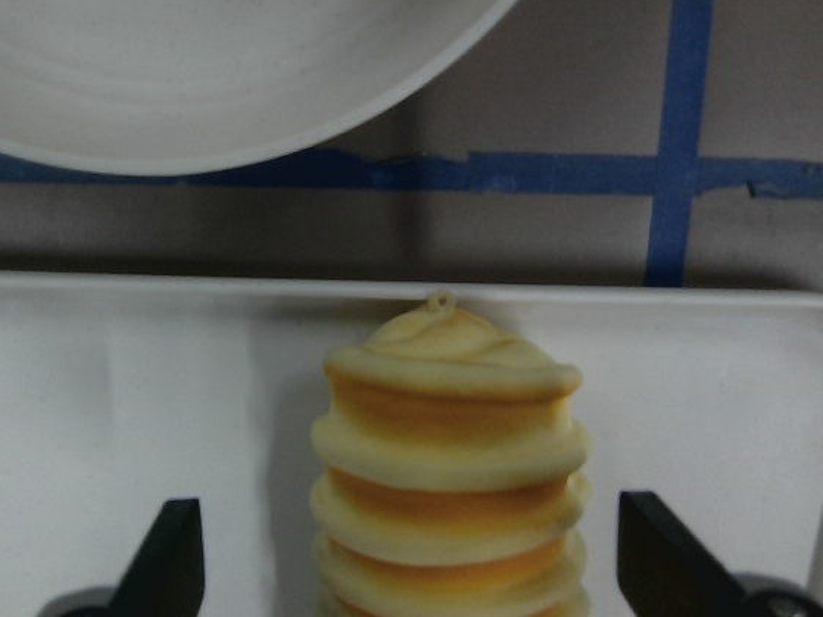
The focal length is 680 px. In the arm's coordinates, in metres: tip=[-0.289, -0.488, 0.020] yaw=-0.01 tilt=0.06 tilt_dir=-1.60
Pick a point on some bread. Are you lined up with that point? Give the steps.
Bread: at (448, 470)
Where the gripper would land: (405, 510)
Offset right in the image: about 0.008 m
Offset up in the image: about 0.018 m
Image right, in the arm's axes = (cos(yaw), sin(yaw)) = (cos(-0.01), sin(-0.01)) = (1.000, -0.010)
Image up, in the arm's axes = (-sin(yaw), cos(yaw)) = (0.010, 1.000)
Move = offset right * image right + offset up * image up = 0.008 * (1.000, -0.010) + 0.018 * (0.010, 1.000) = (0.008, 0.018) m
New position = tip + move = (-0.289, -0.488) + (0.008, 0.018) = (-0.281, -0.470) m
Distance to move = sqrt(0.008^2 + 0.018^2) = 0.01970 m
Lined up (within 0.02 m)? 0.01970 < 0.02, so yes
